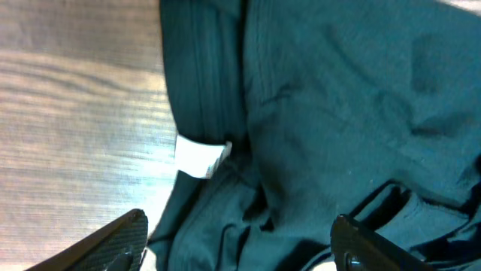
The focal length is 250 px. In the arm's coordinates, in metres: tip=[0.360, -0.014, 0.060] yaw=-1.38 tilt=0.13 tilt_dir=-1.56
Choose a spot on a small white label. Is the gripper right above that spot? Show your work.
Small white label: at (199, 157)
Spot straight below the gripper: (226, 140)
Offset right in the picture ~ -0.017 m
Offset up in the picture ~ -0.011 m
Picture right, in the arm's axes = (cos(yaw), sin(yaw)) = (cos(-1.38), sin(-1.38)) = (0.190, -0.982)
Picture up, in the arm's axes = (-sin(yaw), cos(yaw)) = (0.982, 0.190)
Move = offset right * picture right + offset up * picture up = -0.017 * (0.190, -0.982) + (-0.011) * (0.982, 0.190) = (-0.014, 0.015) m
Goal = tip + move = (0.360, -0.014) + (-0.014, 0.015) = (0.346, 0.001) m
Distance to move = sqrt((-0.014)**2 + 0.015**2) = 0.021 m
Lined up (within 0.02 m)? 0.021 >= 0.02, so no
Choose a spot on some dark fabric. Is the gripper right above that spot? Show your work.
Dark fabric: at (333, 83)
Spot straight below the gripper: (226, 140)
Offset right in the picture ~ 0.063 m
Offset up in the picture ~ 0.037 m
Picture right, in the arm's axes = (cos(yaw), sin(yaw)) = (cos(-1.38), sin(-1.38)) = (0.190, -0.982)
Picture up, in the arm's axes = (-sin(yaw), cos(yaw)) = (0.982, 0.190)
Move = offset right * picture right + offset up * picture up = 0.063 * (0.190, -0.982) + 0.037 * (0.982, 0.190) = (0.048, -0.055) m
Goal = tip + move = (0.360, -0.014) + (0.048, -0.055) = (0.408, -0.069) m
Distance to move = sqrt(0.048**2 + (-0.055)**2) = 0.073 m
Lined up (within 0.02 m)? 0.073 >= 0.02, so no
